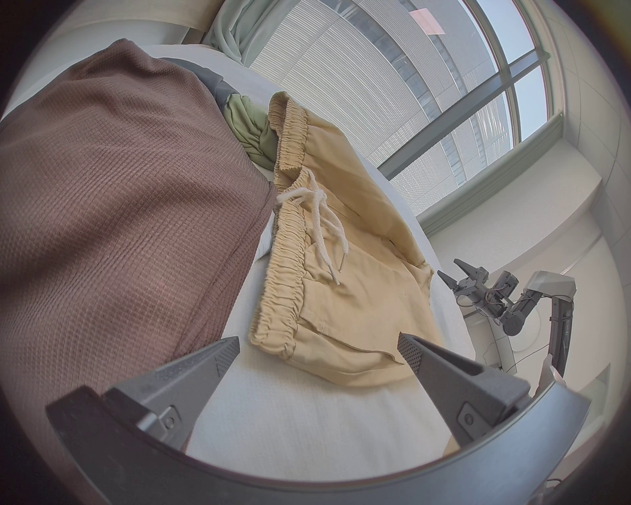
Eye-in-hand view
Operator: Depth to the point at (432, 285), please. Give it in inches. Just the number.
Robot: 19.5
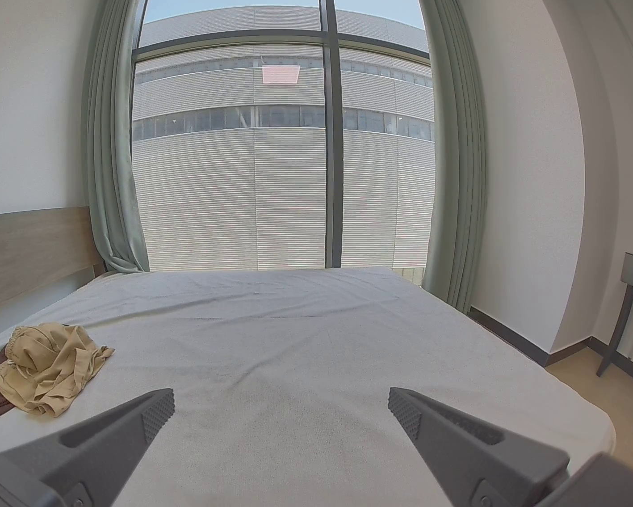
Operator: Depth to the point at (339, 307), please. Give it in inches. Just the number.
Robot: 35.3
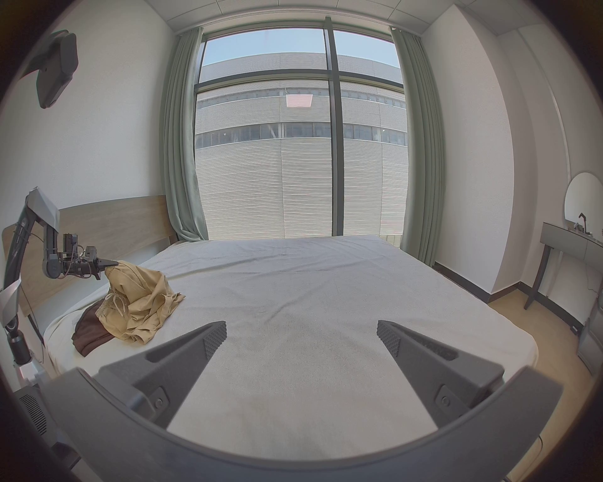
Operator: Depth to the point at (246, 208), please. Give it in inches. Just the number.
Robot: 60.4
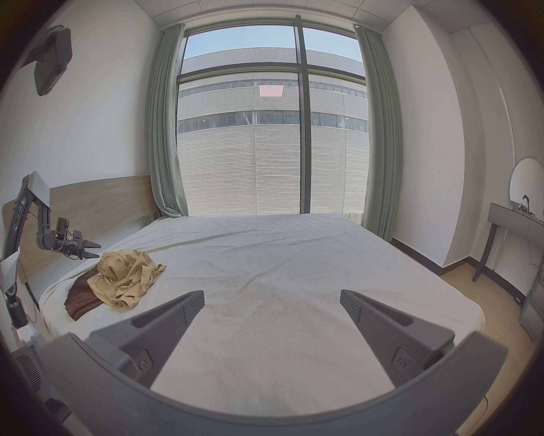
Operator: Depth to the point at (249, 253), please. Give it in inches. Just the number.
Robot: 28.7
